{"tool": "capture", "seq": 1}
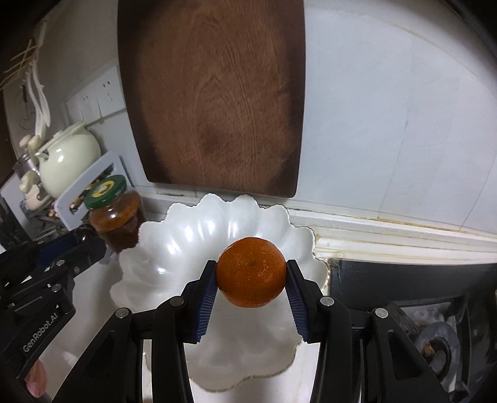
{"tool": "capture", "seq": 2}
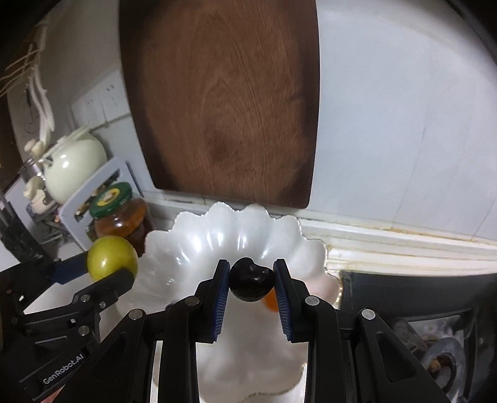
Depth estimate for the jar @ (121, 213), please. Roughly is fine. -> 231 mm
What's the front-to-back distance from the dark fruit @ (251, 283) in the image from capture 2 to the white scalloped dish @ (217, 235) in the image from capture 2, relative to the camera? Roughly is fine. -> 203 mm
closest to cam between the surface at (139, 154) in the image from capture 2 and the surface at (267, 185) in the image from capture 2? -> The surface at (267, 185) in the image from capture 2
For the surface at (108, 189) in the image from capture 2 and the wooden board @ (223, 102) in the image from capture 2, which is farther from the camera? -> The surface at (108, 189) in the image from capture 2
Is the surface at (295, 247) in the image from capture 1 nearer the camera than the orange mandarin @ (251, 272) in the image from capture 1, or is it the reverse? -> The orange mandarin @ (251, 272) in the image from capture 1
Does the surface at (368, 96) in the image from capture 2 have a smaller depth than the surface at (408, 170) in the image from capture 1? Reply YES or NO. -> YES
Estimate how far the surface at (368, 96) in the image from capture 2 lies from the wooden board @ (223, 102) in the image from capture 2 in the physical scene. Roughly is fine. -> 165 mm
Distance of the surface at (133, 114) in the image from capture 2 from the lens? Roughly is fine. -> 225 mm
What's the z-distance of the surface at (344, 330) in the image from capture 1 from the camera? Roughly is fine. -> 52 mm
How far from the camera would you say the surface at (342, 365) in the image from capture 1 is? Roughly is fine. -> 38 mm
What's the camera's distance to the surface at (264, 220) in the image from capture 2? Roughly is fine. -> 298 mm
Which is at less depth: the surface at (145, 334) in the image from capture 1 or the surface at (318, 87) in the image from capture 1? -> The surface at (145, 334) in the image from capture 1
